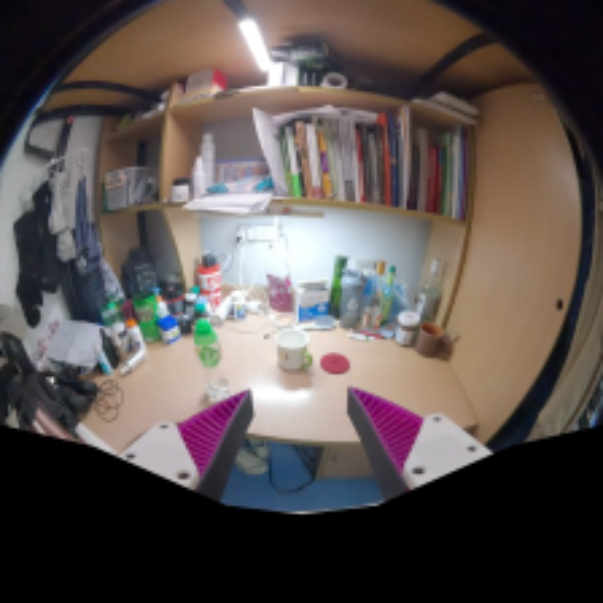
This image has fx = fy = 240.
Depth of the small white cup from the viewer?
around 62.6 centimeters

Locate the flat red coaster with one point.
(x=335, y=362)

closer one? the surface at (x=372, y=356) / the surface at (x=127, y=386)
the surface at (x=127, y=386)

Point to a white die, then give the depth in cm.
no white die visible

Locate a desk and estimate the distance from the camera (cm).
(x=189, y=386), 57.1 centimeters

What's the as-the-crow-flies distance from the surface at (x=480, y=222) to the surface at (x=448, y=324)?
around 38.6 centimeters

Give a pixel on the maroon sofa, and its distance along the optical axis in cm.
not in view

